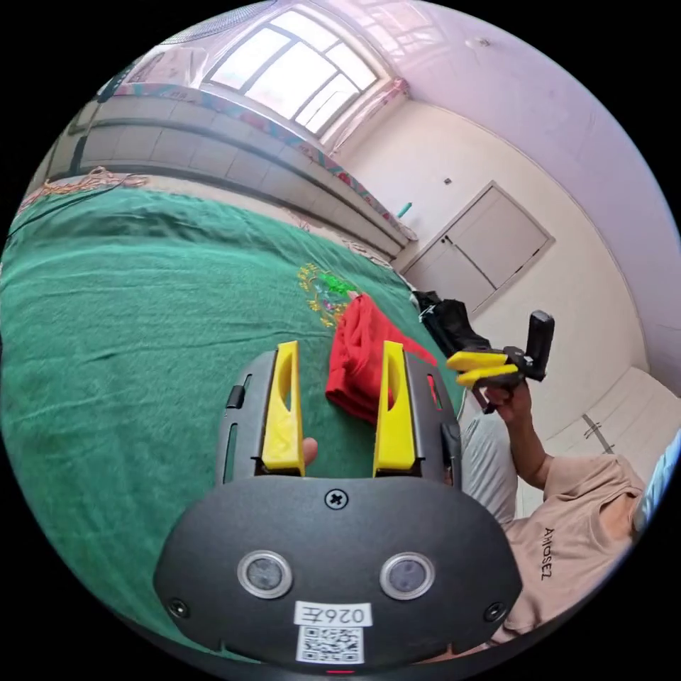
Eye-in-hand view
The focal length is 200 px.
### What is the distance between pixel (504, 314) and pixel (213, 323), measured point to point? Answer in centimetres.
Approximately 363.9 centimetres.

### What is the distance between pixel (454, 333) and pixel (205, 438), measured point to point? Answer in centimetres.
Approximately 116.5 centimetres.

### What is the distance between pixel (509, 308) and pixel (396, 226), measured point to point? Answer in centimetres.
Approximately 219.0 centimetres.

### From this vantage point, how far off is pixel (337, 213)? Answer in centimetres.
186.0 centimetres.

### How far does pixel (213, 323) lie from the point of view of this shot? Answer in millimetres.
About 269 millimetres from the camera.

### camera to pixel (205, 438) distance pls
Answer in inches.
Around 6.9 inches.

